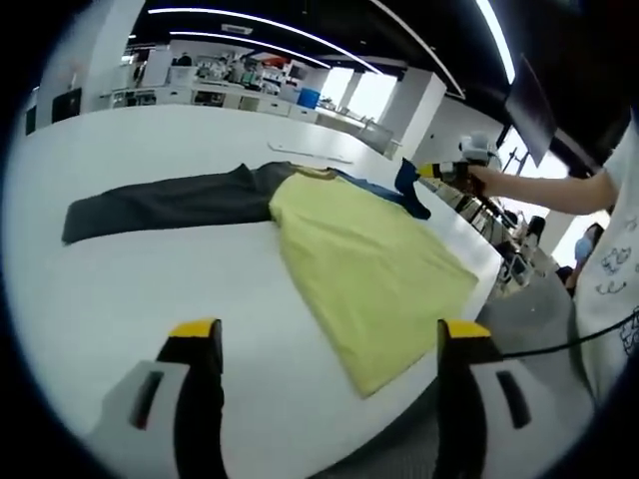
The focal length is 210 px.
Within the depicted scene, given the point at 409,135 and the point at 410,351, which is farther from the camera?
the point at 409,135

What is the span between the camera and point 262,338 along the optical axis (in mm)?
155

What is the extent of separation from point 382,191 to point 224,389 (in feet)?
1.858

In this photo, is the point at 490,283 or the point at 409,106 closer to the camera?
the point at 490,283

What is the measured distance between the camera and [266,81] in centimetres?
474.7

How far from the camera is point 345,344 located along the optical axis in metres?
0.178

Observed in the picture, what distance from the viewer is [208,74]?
3506 millimetres

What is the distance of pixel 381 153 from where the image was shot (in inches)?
113.67

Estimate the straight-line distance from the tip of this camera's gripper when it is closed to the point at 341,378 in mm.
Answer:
80

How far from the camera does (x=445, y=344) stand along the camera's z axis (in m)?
0.077

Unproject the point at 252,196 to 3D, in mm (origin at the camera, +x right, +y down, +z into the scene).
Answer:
(-117, -58, 306)

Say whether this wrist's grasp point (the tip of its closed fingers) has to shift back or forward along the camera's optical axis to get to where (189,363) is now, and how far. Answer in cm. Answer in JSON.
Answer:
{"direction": "back", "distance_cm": 6.5}

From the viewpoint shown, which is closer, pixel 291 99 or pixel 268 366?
pixel 268 366

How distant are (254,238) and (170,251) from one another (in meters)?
0.104

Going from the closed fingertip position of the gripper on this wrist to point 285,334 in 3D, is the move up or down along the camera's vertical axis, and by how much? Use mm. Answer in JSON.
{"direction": "down", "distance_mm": 38}

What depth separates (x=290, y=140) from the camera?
2.163 feet

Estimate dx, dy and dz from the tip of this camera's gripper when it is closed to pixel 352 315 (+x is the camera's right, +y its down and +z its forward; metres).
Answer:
(0.029, 0.036, 0.084)

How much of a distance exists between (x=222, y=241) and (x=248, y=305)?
8.7 centimetres

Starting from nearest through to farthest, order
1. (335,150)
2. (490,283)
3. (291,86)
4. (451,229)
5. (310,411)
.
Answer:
(310,411)
(490,283)
(451,229)
(335,150)
(291,86)

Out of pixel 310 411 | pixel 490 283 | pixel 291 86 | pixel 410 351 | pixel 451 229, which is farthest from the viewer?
pixel 291 86

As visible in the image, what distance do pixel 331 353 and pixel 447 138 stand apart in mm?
5707

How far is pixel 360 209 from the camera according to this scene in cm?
41.1

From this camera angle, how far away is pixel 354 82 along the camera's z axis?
5.603 m

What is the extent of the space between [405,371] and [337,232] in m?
0.213

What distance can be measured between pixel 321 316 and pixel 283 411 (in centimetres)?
10.2

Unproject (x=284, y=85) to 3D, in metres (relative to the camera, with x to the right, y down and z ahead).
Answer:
(-0.657, -2.216, 2.533)

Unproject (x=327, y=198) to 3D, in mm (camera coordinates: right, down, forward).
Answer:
(0, -67, 393)
